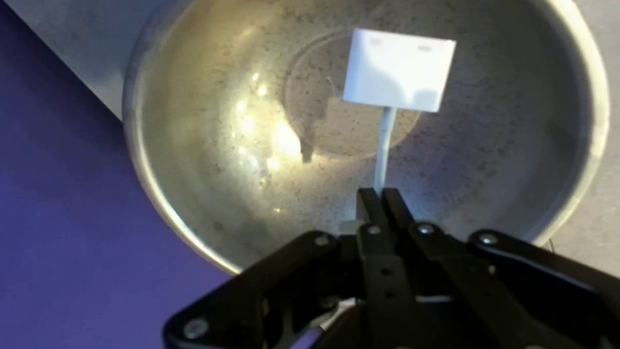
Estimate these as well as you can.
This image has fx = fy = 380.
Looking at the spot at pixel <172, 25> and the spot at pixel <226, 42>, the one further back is the spot at pixel <226, 42>.
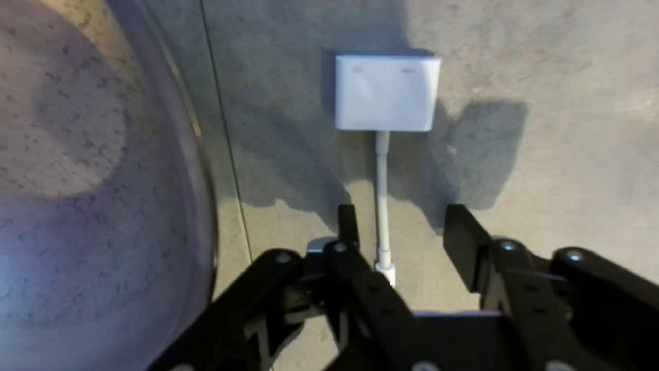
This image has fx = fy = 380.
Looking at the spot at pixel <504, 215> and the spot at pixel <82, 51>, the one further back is the spot at pixel <504, 215>.
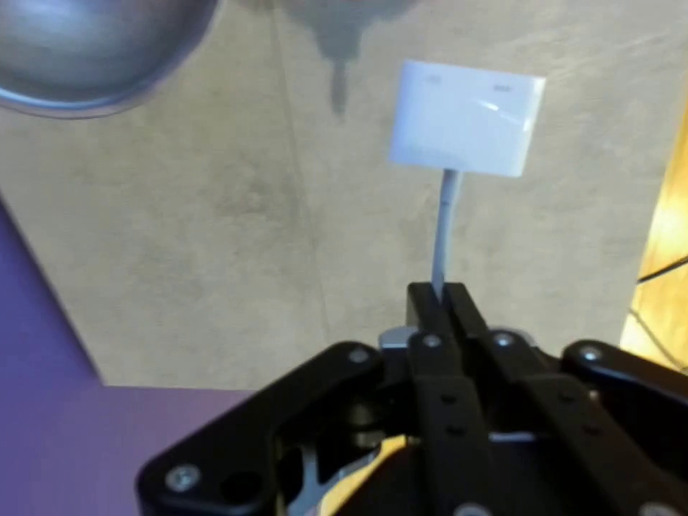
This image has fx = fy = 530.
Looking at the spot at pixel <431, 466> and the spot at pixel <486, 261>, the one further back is the spot at pixel <486, 261>.
